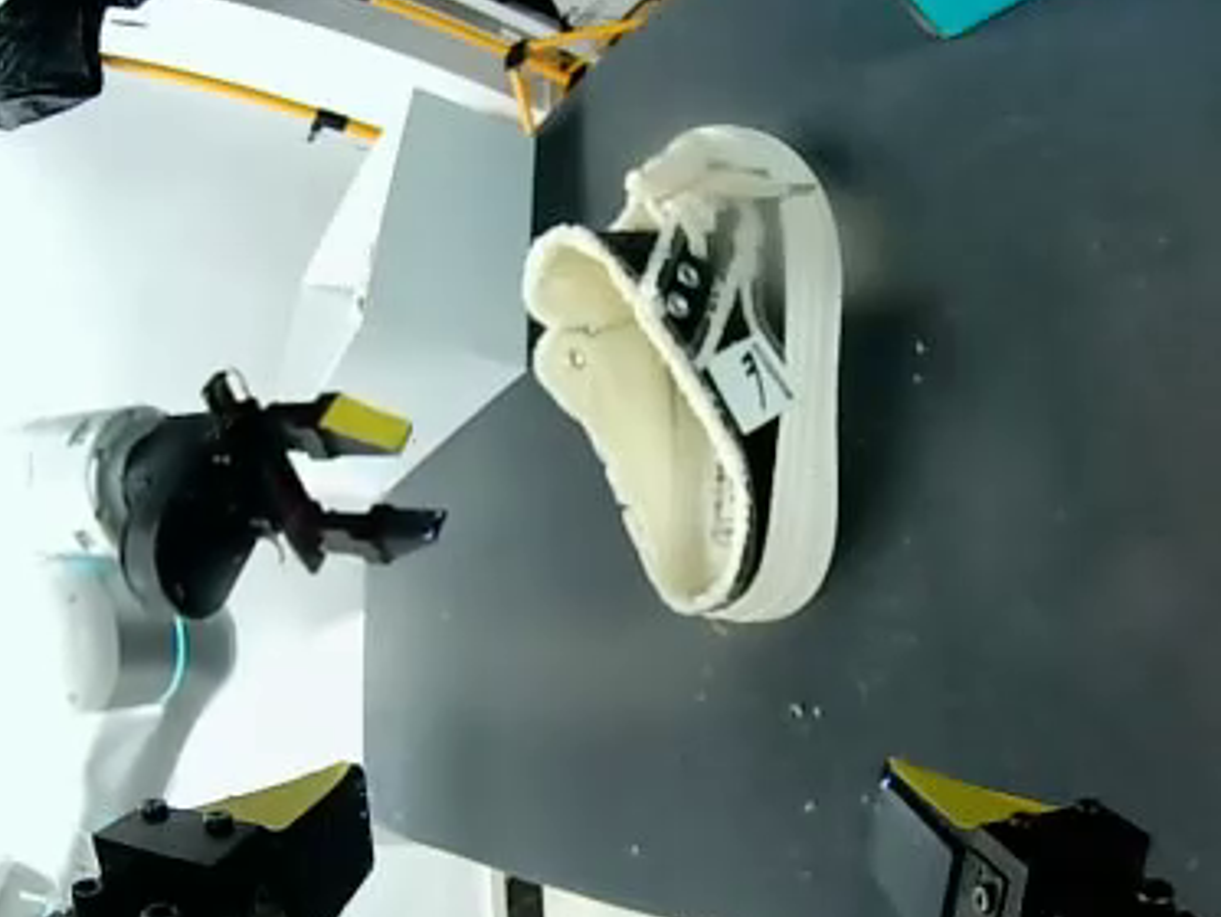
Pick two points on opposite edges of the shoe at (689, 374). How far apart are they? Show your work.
Physical size ≈ 13.5 cm
Endpoints: (535, 374), (836, 374)
Size in pixels = 836 − 535 = 301 px
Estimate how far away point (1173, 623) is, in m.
0.171
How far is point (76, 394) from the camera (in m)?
1.238
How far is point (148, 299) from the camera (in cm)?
137.8
